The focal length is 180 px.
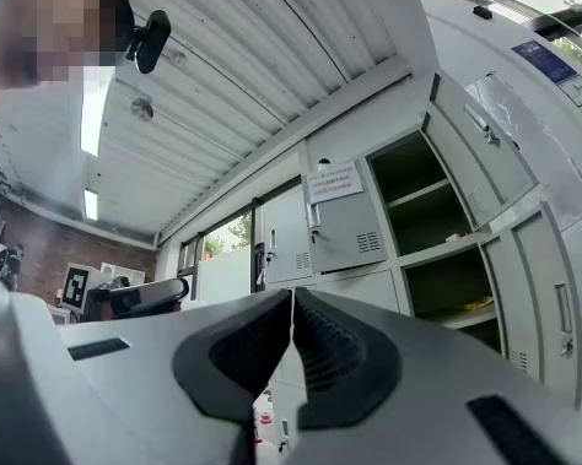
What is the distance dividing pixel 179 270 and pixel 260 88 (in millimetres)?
3919

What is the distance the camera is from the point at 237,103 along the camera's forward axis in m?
1.401

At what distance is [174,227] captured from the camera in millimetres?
3494

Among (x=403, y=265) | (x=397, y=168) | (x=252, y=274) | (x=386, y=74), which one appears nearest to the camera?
(x=403, y=265)

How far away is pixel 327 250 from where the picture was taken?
64.6 cm

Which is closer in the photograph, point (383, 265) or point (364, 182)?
point (383, 265)

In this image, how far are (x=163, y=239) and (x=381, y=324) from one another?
16.485 ft

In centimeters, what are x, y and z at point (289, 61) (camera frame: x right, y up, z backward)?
(-2.3, 130.3, -107.3)

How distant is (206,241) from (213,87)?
9.008ft

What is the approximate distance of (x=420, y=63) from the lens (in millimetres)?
829

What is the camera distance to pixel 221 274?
9.024 ft

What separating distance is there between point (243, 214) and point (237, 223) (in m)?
0.232

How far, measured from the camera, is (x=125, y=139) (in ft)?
5.120

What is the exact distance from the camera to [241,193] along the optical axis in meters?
2.287

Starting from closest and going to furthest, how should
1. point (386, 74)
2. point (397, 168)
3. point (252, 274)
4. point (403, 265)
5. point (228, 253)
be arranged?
point (403, 265)
point (397, 168)
point (386, 74)
point (252, 274)
point (228, 253)

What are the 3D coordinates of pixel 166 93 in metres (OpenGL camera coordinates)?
(-1.132, 1.180, -1.190)

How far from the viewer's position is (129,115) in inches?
51.42

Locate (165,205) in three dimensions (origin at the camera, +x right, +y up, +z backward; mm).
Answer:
(-2286, 423, -3004)

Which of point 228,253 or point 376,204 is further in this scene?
point 228,253

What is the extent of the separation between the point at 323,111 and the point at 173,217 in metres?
3.488

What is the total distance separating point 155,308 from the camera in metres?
0.214

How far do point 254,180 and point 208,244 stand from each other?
74.20 inches

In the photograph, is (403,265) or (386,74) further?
(386,74)
